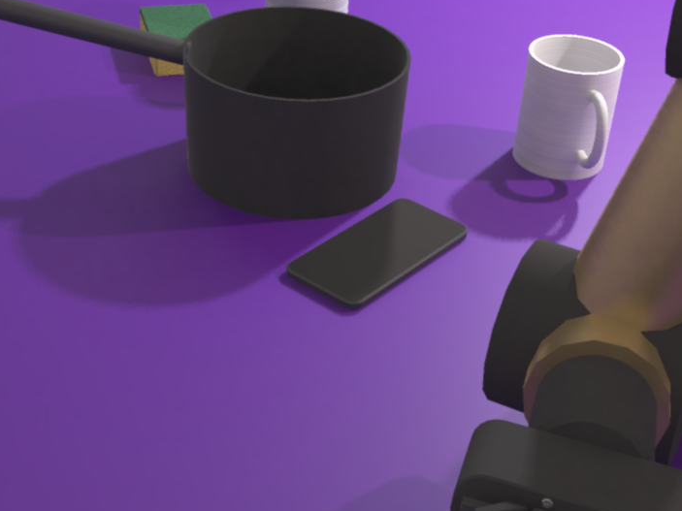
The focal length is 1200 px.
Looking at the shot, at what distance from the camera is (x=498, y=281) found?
0.98 m

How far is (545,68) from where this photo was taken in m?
1.08

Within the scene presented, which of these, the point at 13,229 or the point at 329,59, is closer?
the point at 13,229

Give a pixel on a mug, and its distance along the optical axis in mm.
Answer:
[567, 106], 1084 mm

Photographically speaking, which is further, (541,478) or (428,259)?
(428,259)

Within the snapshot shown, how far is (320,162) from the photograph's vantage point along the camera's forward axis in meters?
1.01

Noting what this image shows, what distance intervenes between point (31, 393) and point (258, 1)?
2.437 ft

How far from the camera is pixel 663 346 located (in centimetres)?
67.2

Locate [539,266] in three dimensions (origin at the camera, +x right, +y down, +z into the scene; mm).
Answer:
(118, 6, 712)

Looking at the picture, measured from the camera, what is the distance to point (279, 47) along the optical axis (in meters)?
1.16

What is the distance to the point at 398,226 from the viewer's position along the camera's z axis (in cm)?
102.4

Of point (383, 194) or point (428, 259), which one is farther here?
point (383, 194)

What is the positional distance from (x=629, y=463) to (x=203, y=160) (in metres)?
0.56

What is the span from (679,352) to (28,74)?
80.7 cm

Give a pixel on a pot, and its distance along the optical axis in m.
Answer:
[265, 133], 0.993 m

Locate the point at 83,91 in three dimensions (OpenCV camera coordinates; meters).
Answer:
(-0.261, -0.166, 1.219)

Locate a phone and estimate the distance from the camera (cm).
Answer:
(376,253), 98.7 cm

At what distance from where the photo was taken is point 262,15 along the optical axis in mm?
1133

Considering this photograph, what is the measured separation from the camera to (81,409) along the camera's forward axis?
0.82m

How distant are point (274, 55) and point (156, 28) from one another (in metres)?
0.19
